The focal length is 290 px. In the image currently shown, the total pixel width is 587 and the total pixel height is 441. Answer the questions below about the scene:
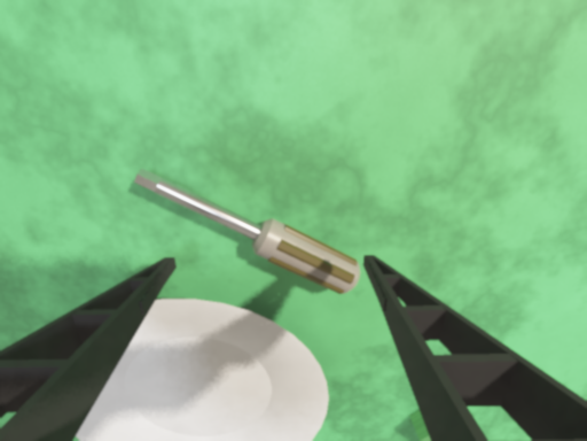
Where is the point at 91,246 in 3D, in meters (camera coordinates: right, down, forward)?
(-0.111, 0.014, 0.159)

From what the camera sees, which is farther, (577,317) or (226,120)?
(577,317)

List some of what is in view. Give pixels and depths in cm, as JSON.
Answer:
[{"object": "screwdriver", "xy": [268, 238], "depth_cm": 13.9}, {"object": "plate", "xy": [210, 380], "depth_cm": 19.8}]

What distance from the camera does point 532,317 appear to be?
192mm

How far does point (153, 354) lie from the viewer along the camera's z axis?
18.6cm

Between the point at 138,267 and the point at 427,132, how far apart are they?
170 millimetres

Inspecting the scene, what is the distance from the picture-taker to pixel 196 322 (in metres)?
0.168

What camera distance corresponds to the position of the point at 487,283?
179mm

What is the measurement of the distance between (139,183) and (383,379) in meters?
0.205

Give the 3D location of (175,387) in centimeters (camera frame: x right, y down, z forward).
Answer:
(-8.1, 11.5, 19.9)

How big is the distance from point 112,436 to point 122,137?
210mm

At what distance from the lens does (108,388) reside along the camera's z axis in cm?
19.2

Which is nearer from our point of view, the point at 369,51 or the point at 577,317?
the point at 369,51

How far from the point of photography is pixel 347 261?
0.152m

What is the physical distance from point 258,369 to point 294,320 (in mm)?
44

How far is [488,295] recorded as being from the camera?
0.601ft

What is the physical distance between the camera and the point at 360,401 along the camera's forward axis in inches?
8.61

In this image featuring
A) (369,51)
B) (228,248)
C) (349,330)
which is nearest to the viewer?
(369,51)
